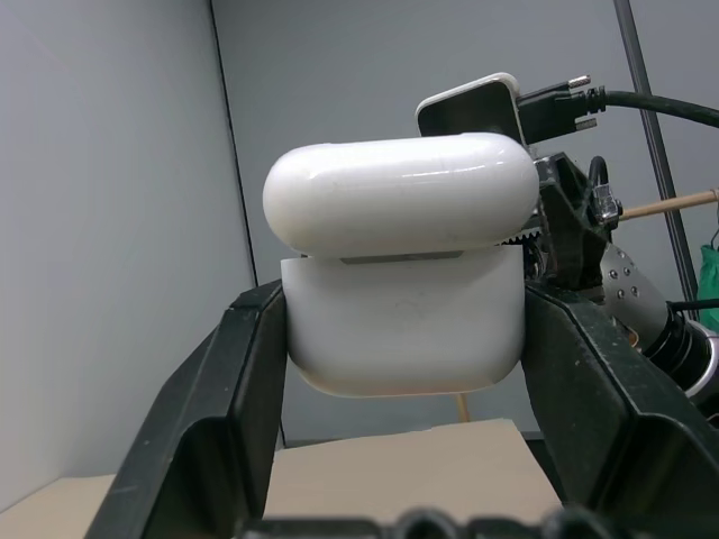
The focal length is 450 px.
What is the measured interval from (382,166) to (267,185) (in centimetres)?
2.1

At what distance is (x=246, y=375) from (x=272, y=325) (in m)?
0.020

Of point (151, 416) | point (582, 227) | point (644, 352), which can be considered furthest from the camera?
point (644, 352)

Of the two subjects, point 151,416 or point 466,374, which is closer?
point 151,416

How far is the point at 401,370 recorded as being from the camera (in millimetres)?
90

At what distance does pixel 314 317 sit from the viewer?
0.090 metres

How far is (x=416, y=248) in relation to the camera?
3.24 inches

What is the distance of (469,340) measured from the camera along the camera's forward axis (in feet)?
0.290

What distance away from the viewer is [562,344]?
0.244 feet

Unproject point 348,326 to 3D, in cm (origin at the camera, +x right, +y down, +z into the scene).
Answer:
(-0.2, 1.1, 9.0)

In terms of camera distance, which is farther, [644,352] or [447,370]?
[644,352]

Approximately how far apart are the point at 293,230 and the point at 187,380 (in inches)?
1.20

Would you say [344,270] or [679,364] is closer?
[344,270]

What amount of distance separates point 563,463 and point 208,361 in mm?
60

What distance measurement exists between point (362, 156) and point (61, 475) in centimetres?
95.2

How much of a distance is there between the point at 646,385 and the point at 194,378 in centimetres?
6.4

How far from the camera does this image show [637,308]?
253mm

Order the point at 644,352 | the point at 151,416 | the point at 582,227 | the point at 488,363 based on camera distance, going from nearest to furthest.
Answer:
the point at 151,416
the point at 488,363
the point at 582,227
the point at 644,352

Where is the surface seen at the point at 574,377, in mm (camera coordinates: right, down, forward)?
(34, 17, 70)

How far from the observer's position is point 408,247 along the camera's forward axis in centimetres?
8.2

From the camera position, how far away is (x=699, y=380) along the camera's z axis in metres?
0.262

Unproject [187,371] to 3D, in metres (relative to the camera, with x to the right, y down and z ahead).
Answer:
(-0.026, 0.015, 0.066)

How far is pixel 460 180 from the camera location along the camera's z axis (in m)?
0.076
